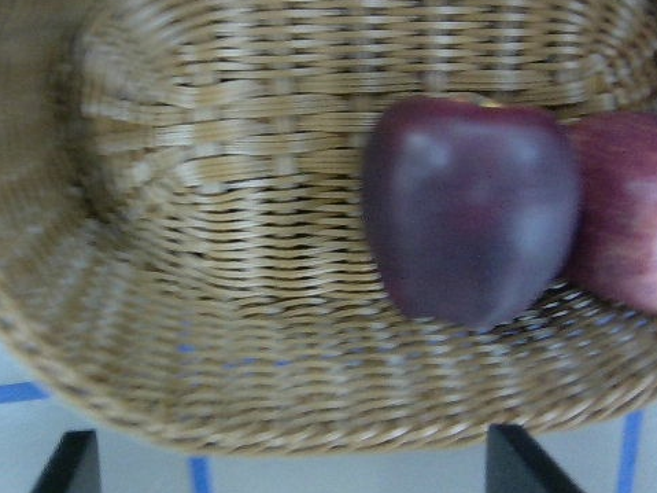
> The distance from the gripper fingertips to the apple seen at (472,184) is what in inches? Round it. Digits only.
5
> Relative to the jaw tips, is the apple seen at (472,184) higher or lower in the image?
higher
